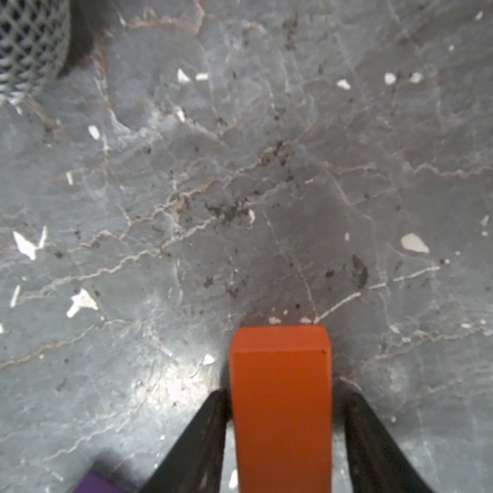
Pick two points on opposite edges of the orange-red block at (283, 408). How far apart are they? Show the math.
True size: about 2.9 cm
Edges: (232, 410), (331, 408)
Apparent size = sqrt((331 - 232)^2 + (410 - 408)^2) = 99 px
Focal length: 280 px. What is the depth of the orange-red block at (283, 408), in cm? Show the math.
Distance = focal length * true size / apparent size = 280 * 2.9 / 99 = 8.2 cm
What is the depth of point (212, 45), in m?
0.08
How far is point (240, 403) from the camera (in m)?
0.08
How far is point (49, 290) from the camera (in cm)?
9.3
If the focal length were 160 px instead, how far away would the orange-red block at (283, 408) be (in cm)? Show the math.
Distance = focal length * true size / apparent size = 160 * 2.9 / 99 = 4.7 cm
